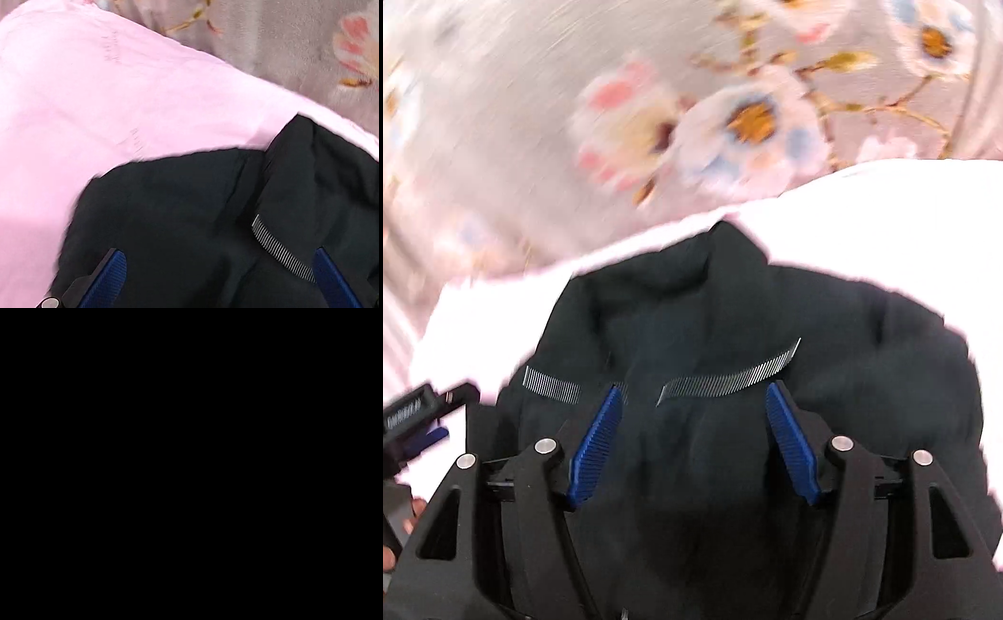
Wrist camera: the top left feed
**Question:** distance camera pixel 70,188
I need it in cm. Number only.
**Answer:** 25.8

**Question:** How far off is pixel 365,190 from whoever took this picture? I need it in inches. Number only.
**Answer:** 9.5

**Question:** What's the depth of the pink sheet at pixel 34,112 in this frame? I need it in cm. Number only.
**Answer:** 30.4

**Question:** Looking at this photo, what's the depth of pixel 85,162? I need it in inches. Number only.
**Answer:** 11.0

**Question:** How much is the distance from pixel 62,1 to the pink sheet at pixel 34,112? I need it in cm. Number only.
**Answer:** 32.6

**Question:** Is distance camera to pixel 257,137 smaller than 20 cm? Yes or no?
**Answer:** no

